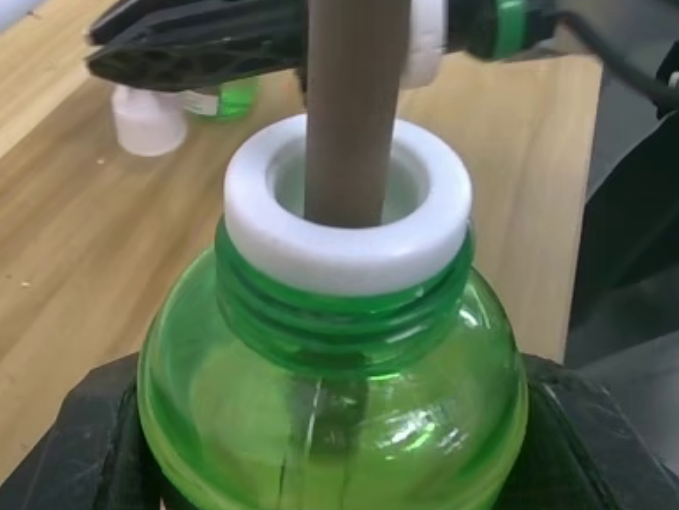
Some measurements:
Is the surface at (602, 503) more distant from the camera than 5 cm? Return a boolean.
True
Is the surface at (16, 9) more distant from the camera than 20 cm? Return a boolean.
True
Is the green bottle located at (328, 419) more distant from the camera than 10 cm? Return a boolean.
False
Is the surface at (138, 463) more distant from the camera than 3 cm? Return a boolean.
True
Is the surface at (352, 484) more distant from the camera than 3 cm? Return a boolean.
True
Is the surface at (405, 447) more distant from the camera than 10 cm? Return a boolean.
False
